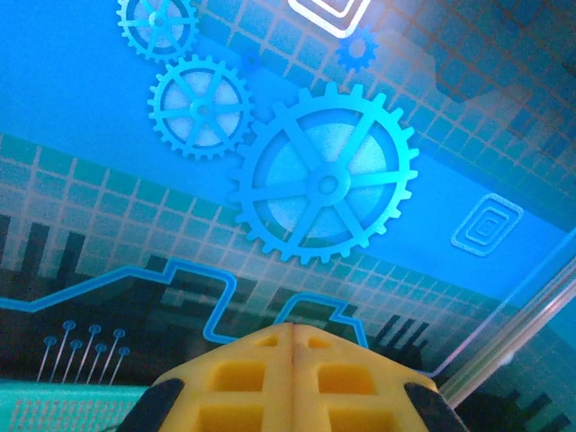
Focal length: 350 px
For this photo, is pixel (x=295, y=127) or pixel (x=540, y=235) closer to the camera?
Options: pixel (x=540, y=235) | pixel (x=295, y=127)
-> pixel (x=295, y=127)
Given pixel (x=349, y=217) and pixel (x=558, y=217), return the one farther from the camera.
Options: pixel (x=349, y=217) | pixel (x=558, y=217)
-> pixel (x=558, y=217)
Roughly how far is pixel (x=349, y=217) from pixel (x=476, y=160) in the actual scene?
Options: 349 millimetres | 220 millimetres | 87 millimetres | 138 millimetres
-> 220 millimetres
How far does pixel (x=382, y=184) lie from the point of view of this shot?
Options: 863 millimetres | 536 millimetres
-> 536 millimetres
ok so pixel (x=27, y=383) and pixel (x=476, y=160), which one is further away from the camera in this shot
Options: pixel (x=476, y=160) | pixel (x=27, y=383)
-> pixel (x=476, y=160)
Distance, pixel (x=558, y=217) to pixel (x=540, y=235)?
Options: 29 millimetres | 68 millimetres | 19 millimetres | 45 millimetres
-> 45 millimetres
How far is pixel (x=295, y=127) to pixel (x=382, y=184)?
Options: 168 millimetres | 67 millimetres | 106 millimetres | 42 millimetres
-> 168 millimetres
